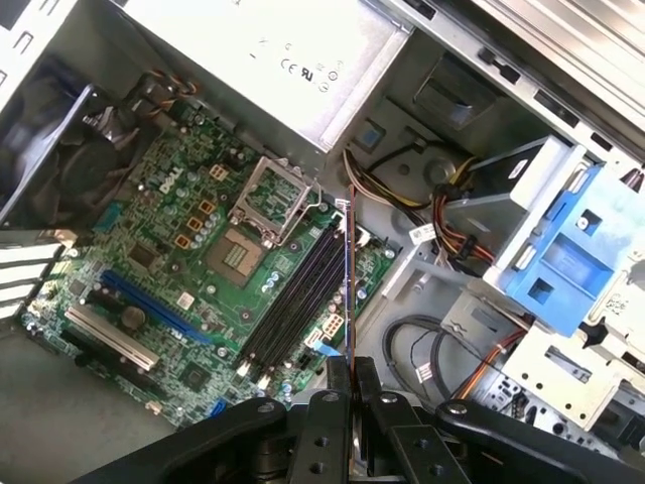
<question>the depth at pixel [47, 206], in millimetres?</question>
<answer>~237 mm</answer>
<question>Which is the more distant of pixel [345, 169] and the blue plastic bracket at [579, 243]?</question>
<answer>pixel [345, 169]</answer>
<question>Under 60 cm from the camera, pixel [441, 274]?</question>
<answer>yes</answer>
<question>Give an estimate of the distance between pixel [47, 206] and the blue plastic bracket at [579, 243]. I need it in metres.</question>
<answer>~0.301 m</answer>
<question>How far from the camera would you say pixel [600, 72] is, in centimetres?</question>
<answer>~19.7 cm</answer>
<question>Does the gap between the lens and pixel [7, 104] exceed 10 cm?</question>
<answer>yes</answer>
